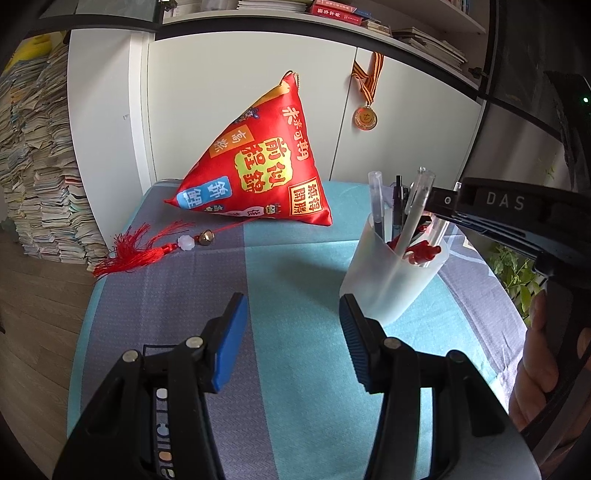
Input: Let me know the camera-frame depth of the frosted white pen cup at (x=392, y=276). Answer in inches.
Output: About 6.0in.
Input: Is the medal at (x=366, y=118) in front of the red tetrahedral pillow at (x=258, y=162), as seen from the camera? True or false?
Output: False.
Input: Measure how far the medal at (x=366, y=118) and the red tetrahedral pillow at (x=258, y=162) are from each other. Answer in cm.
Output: About 44.4cm.
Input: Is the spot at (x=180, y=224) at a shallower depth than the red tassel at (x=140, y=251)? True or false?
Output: False.
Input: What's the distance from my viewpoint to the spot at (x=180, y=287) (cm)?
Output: About 20.6cm.
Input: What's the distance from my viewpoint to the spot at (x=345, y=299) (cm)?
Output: About 10.8cm.
